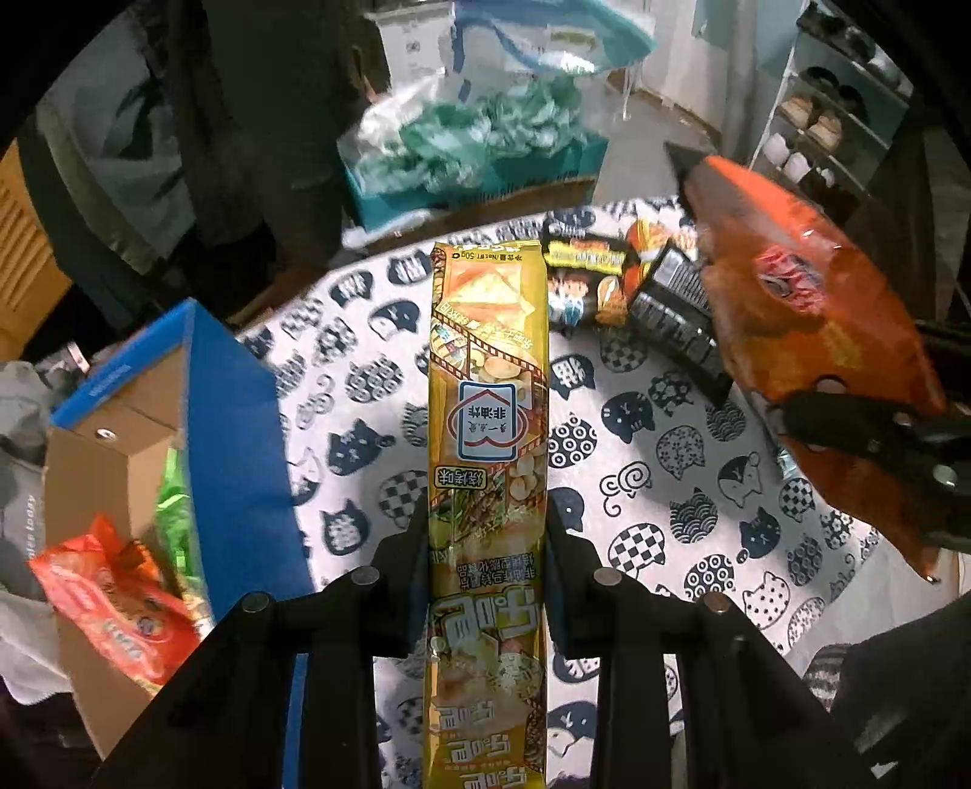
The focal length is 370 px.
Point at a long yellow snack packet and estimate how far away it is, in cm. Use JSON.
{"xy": [487, 371], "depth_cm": 11.1}
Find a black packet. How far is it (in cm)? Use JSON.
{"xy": [669, 308], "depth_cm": 24.4}
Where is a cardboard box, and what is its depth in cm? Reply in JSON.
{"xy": [224, 431], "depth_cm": 17.1}
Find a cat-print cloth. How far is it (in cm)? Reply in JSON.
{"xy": [672, 483], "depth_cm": 23.2}
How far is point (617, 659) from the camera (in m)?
0.054
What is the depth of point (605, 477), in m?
0.236
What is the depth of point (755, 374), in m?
0.105
